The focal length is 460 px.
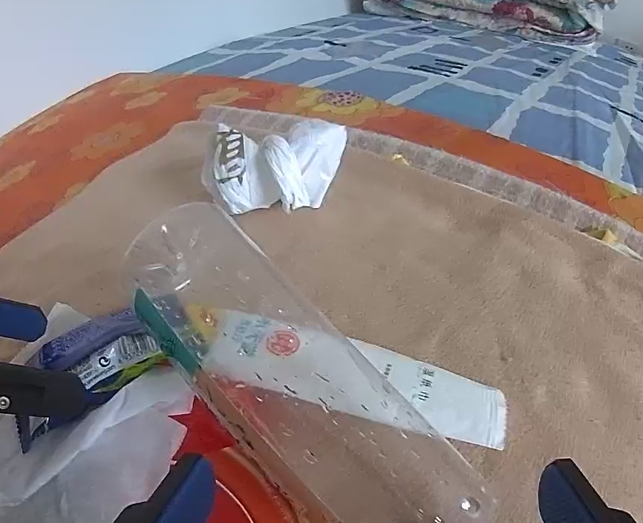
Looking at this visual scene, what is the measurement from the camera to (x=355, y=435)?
125 millimetres

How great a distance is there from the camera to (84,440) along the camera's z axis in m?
0.158

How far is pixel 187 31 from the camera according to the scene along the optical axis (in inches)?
36.76

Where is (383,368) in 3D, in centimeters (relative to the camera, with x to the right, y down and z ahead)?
(2.6, 4.6, 19.1)

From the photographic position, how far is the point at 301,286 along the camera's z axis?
0.259m

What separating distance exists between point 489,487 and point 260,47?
38.21 inches

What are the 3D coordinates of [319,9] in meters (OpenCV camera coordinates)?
(-0.025, -0.751, 1.211)

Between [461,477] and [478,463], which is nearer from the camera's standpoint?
[461,477]

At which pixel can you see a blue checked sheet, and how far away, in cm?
(481, 76), 70.2 cm

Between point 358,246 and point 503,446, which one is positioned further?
point 358,246

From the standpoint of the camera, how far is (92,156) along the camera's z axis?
48.2cm

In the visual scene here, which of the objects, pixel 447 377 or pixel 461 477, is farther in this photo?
pixel 447 377

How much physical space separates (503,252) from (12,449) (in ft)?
0.955

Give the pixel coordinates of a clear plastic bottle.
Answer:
(310, 403)

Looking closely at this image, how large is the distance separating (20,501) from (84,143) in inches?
19.37

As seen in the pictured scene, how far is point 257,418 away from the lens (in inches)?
5.09

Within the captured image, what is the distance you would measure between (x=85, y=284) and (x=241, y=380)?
200 mm

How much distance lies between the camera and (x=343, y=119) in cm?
47.8

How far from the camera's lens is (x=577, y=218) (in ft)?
0.970
